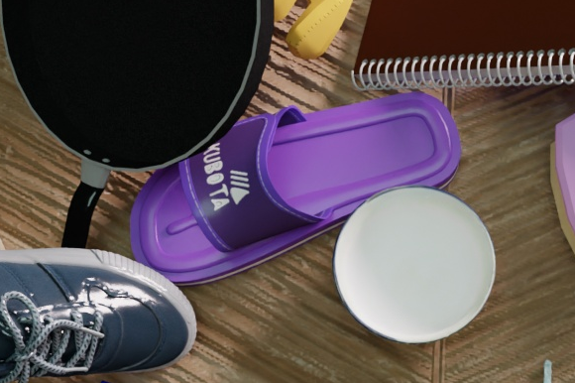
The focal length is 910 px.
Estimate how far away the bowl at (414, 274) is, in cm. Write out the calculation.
Edge pixels: (332, 265), (496, 265)
Physical size parallel to the image plane: about 12.3 cm
Apparent size = 496 - 332 = 164 px
Depth = focal length * physical size / apparent size = 910 * 12.3 / 164 = 68.2 cm
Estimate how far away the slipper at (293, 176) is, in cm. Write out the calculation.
Edge pixels: (131, 247), (450, 112)
Physical size parallel to the image plane: about 26.1 cm
Apparent size = sqrt((450 - 131)^2 + (247 - 112)^2) = 346 px
Depth = focal length * physical size / apparent size = 910 * 26.1 / 346 = 68.6 cm
